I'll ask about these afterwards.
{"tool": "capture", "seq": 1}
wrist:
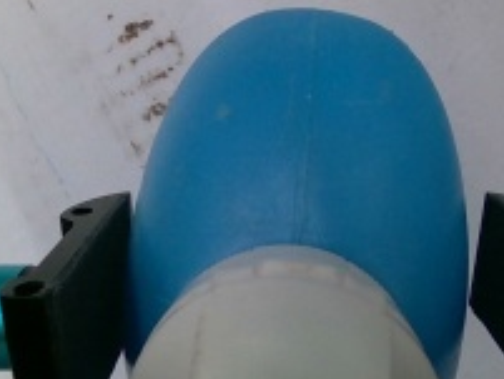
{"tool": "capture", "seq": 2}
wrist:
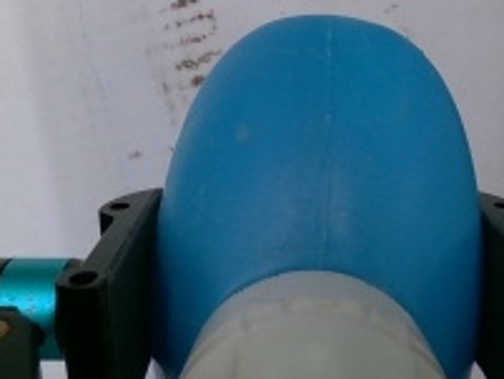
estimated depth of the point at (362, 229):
8.3 cm
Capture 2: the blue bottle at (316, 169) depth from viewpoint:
8.5 cm
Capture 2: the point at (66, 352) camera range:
7.7 cm
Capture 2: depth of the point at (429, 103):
9.6 cm
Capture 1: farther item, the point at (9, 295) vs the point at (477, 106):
the point at (477, 106)
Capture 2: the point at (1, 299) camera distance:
8.3 cm
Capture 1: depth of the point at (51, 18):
24.2 cm
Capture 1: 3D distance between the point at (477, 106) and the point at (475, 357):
11.0 cm
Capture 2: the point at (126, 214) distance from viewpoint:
10.1 cm
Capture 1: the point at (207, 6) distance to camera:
23.5 cm
